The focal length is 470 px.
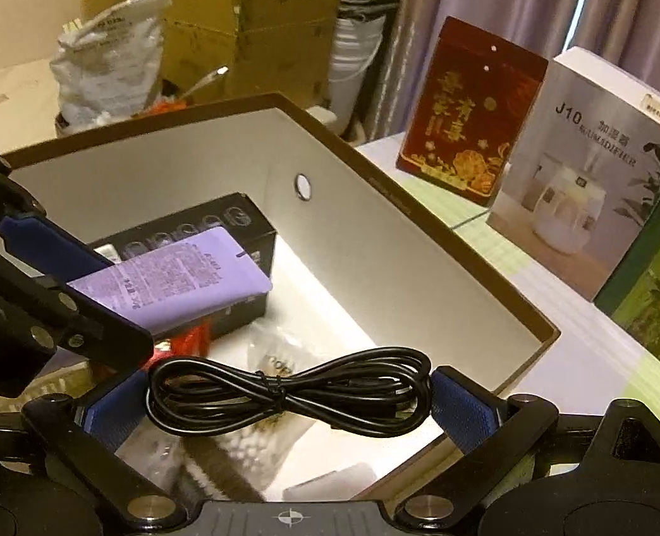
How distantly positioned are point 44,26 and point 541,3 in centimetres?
148.4

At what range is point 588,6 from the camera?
3.085ft

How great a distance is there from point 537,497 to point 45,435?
8.1cm

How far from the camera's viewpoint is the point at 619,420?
0.248 ft

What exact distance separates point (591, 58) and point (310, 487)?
1.316ft

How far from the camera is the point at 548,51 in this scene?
111.2cm

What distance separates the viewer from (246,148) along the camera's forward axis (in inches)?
13.01

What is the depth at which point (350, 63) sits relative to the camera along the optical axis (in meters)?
1.277

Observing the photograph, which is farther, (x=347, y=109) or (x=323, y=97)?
(x=347, y=109)

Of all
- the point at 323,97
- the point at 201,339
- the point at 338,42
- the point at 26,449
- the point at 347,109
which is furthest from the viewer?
the point at 347,109

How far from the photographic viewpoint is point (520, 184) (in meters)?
0.403

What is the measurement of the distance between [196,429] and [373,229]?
0.601 ft

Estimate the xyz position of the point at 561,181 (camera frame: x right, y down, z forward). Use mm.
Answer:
(202, -74, 371)

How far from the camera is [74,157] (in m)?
0.248

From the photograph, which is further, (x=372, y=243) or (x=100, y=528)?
(x=372, y=243)

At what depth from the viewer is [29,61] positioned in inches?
46.52

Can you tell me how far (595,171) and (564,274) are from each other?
106 mm

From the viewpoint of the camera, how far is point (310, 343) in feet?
1.023

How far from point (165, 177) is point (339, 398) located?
0.226 metres

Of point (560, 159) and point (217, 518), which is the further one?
point (560, 159)

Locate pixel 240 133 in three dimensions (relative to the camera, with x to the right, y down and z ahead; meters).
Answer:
(-0.062, -0.095, 0.319)

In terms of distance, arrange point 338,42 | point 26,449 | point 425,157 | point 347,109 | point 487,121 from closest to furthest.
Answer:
1. point 26,449
2. point 487,121
3. point 425,157
4. point 338,42
5. point 347,109

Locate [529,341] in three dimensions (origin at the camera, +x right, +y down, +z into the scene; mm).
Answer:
(96, 36, 212)
